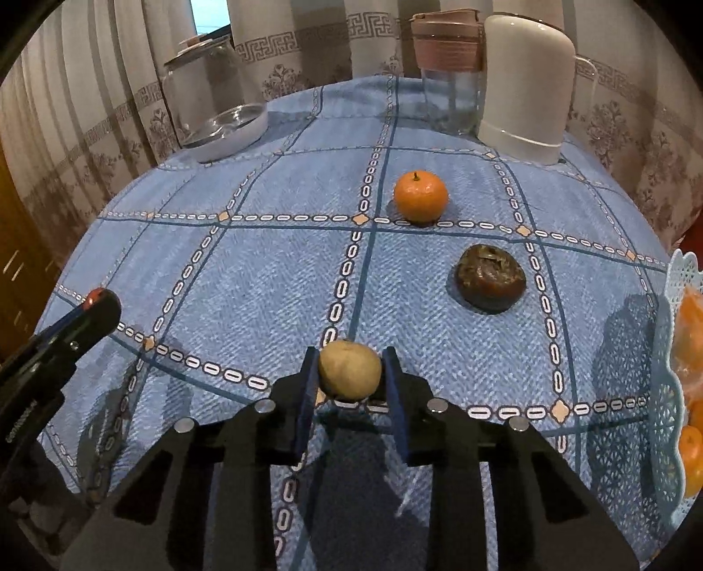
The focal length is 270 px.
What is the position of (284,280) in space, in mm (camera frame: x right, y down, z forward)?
(-41, -5, 171)

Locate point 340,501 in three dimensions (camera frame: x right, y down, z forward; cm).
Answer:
(-0.3, 9.2, 9.0)

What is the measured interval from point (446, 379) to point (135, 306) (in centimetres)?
23.3

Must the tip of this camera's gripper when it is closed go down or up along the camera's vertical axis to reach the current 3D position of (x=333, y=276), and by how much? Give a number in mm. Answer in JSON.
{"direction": "up", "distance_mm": 43}

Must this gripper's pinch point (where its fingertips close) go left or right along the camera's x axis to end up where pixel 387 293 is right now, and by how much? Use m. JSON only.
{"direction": "right", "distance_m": 0.022}

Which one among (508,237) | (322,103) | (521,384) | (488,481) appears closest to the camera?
(488,481)

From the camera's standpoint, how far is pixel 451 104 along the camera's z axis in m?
0.290

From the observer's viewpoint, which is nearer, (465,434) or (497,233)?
(465,434)

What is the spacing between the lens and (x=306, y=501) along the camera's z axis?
91 mm

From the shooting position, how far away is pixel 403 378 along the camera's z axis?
0.318ft

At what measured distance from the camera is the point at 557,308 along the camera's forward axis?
0.129 metres

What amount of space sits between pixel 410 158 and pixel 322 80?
36.7 cm

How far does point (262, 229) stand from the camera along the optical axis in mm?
207

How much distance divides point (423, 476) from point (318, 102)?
0.498 meters

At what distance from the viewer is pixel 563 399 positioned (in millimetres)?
97

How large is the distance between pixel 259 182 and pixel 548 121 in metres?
0.336

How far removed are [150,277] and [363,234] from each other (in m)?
0.187

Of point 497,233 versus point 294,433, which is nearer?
point 294,433

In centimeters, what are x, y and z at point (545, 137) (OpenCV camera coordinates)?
(23.2, -17.8, 21.8)

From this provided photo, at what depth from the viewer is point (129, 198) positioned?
288 millimetres

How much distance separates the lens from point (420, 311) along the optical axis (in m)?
0.145

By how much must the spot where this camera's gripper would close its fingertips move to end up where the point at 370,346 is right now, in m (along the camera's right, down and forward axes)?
(0.010, -0.007, 0.007)

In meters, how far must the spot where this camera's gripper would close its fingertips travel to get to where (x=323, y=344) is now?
0.019

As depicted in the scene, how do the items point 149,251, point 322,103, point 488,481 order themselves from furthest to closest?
point 322,103, point 149,251, point 488,481

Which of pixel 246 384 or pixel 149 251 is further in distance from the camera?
pixel 149 251

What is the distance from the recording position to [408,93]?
1.148ft

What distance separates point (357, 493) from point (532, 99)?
37.0cm
